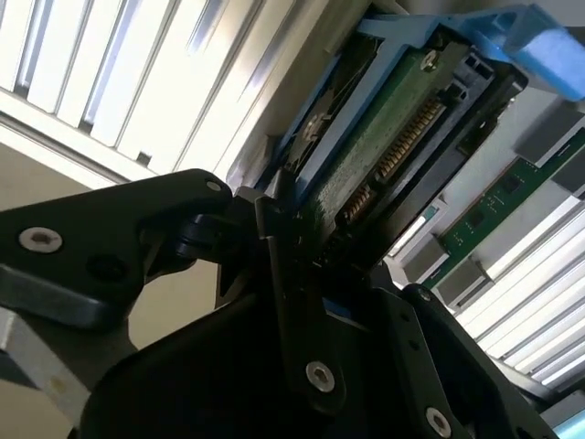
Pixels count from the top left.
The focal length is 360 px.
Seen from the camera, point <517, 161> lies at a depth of 9.1 inches.
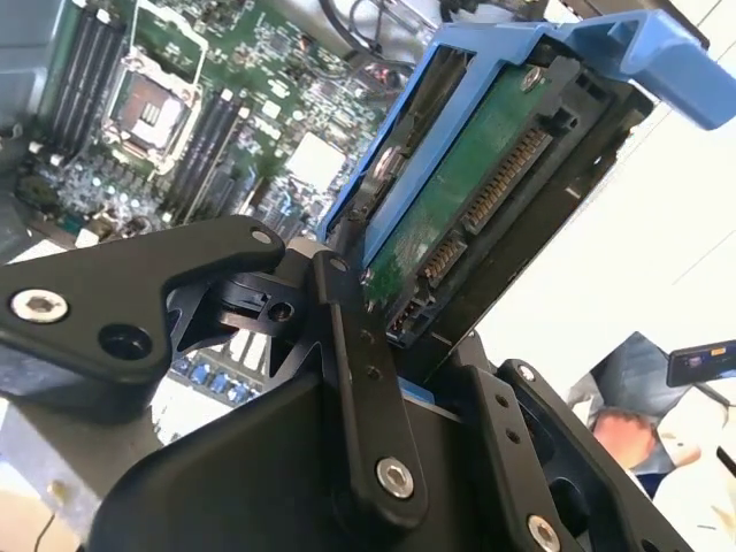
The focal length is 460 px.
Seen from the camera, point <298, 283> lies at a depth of 4.3 inches.
